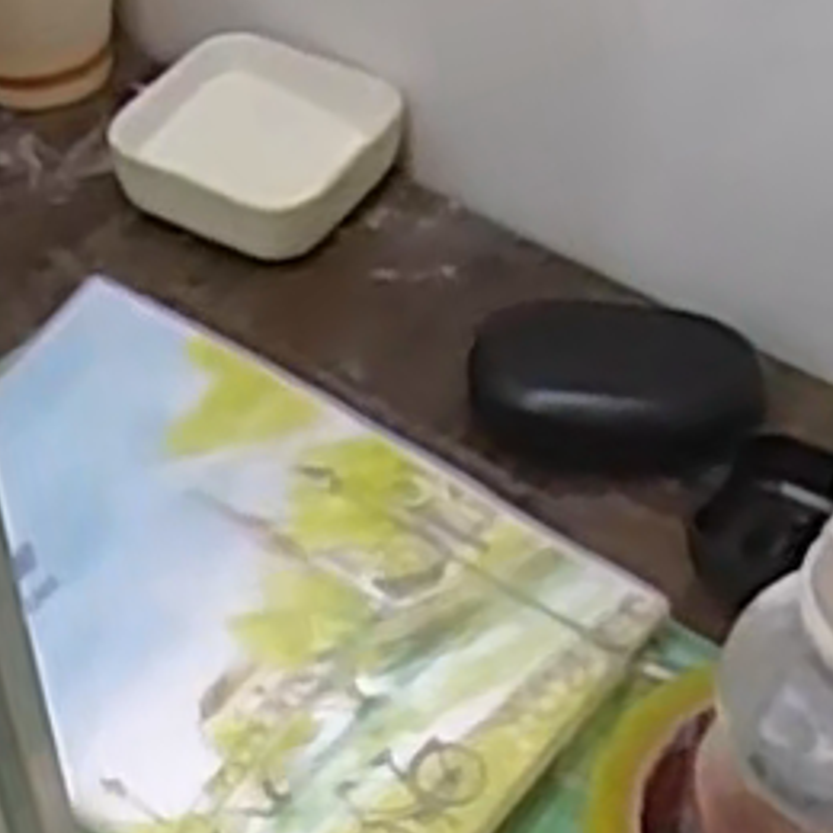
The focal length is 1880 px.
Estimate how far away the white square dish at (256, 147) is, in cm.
64.2
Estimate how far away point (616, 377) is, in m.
0.551
